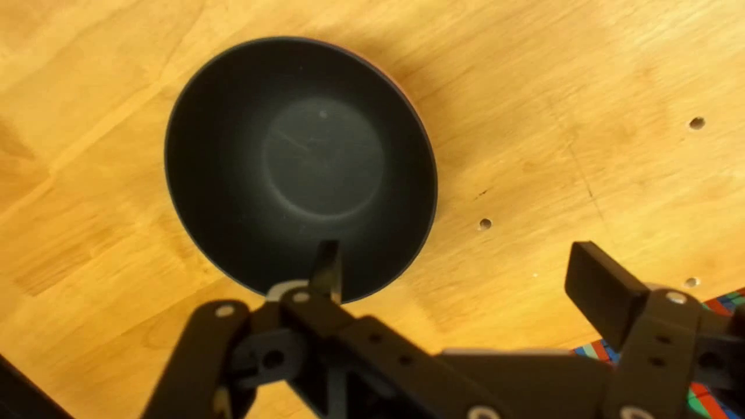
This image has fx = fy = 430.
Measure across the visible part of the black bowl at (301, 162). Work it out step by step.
Physical size ≈ 18.0 cm
Edges: (165, 153), (436, 181)
Size in pixels = √((436 - 165)² + (181 - 153)²) = 272 px
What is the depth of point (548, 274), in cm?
36.1
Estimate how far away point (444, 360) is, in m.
0.10
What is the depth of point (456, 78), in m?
0.30
